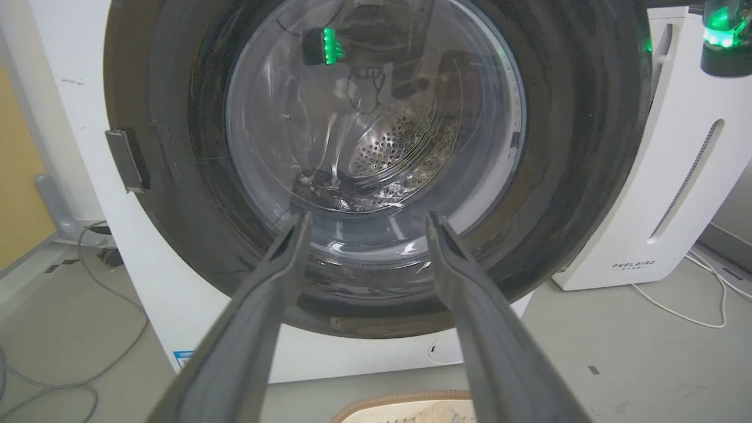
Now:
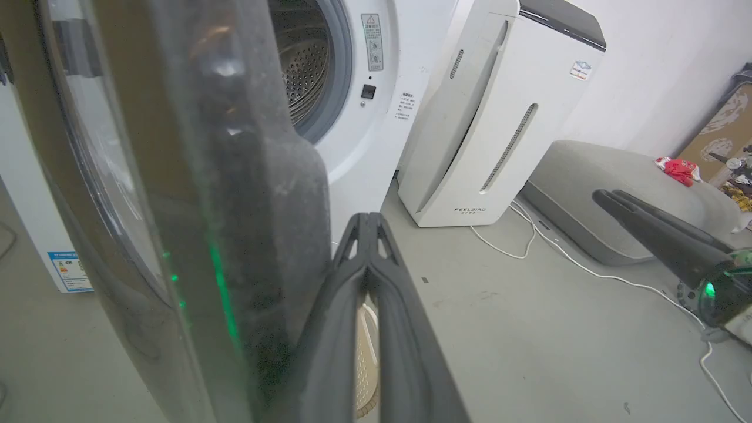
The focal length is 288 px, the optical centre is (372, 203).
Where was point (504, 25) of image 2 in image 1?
[666, 29]
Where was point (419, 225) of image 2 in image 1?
[564, 289]
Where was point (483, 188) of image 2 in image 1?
[652, 235]
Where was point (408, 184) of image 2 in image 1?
hidden
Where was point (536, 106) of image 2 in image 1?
[721, 122]
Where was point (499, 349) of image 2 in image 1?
out of view
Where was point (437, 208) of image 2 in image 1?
[590, 266]
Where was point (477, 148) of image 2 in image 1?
[645, 187]
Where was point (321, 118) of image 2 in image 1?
[465, 182]
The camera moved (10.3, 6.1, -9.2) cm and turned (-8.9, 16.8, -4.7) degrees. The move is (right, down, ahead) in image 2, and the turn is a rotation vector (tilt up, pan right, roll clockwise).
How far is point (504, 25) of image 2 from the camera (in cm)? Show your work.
Same point in image 1: (666, 29)
Lens distortion: too large to triangulate
Estimated depth ≈ 66.5 cm
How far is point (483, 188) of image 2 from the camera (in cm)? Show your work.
Same point in image 1: (652, 235)
Lens distortion: too large to triangulate
Estimated depth ≈ 100.0 cm
